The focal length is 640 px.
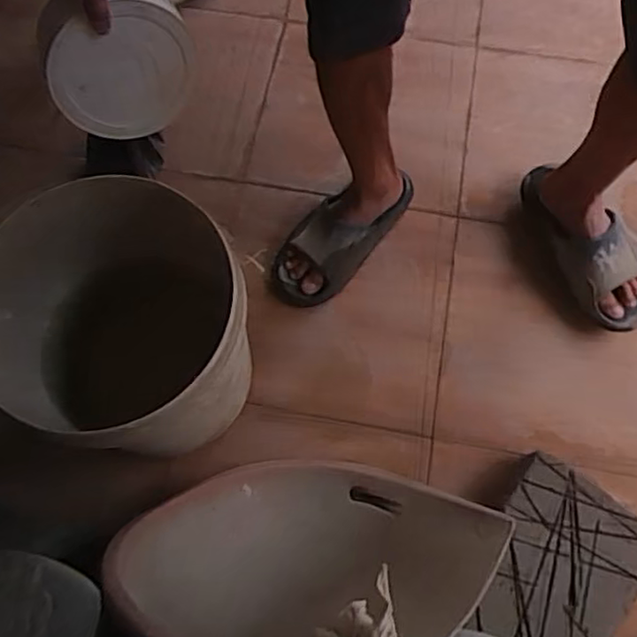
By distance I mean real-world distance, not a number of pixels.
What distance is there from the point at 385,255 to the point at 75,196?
0.542 m

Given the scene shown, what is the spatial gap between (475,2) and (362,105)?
698mm

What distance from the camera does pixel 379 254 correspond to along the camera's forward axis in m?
1.127

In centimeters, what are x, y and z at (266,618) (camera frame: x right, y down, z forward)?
(-6.4, 36.8, 80.7)

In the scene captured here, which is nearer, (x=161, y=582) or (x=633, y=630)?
(x=161, y=582)

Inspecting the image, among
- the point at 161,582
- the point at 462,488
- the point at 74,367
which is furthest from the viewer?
the point at 462,488

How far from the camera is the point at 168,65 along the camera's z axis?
0.739 m

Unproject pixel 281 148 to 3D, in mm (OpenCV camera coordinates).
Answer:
(-69, -319, 1183)

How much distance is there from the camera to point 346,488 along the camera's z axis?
96.6cm

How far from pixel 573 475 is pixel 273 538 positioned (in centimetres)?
43.2

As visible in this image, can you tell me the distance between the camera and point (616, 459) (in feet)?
3.347

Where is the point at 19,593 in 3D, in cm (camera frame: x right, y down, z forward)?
(-29.3, 26.8, 63.3)

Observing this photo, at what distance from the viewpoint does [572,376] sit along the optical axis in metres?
1.063

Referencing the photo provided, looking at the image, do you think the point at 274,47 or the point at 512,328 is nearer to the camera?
the point at 512,328

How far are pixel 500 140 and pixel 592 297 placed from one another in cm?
36.4

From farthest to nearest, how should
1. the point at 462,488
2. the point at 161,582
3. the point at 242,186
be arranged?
the point at 242,186
the point at 462,488
the point at 161,582

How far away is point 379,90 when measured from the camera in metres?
0.831

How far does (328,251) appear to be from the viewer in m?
1.052

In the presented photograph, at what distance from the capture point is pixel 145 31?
2.281 ft

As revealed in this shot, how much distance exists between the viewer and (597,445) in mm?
1026

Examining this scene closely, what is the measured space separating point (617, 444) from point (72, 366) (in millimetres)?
833

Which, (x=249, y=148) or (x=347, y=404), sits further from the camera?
(x=249, y=148)

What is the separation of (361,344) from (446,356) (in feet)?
0.463
